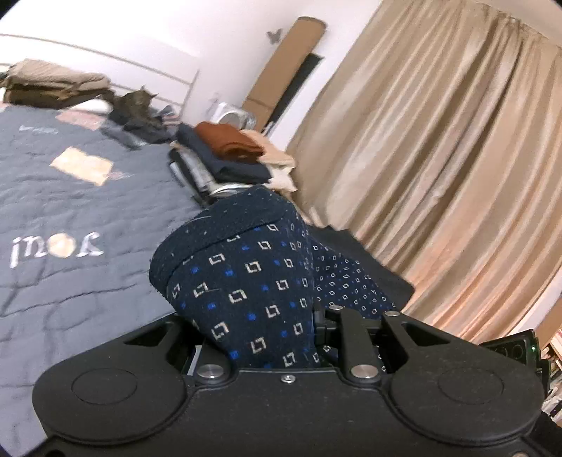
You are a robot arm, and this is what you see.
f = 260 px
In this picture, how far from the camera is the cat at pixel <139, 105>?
The cat at pixel <139, 105> sits about 1.20 metres away.
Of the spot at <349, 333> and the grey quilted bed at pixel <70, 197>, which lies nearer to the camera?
Pretty sure it's the spot at <349, 333>.
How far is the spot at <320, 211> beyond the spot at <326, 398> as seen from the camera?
Approximately 1.58 metres.
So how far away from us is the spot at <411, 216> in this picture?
The depth is 1.29 metres.
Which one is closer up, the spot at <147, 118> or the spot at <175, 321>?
The spot at <175, 321> is closer to the camera.
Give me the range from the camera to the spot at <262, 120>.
The depth is 1.87 metres.
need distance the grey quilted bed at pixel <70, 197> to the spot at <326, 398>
Just about 0.68 metres.
